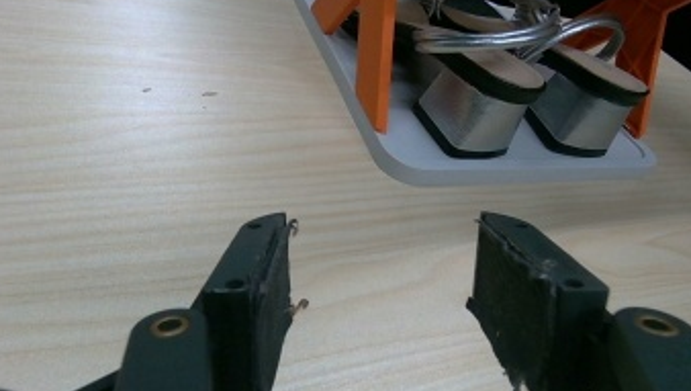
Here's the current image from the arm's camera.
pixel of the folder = No folder in this image.
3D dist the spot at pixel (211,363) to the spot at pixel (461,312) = 0.157 m.
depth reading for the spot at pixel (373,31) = 0.253 m.
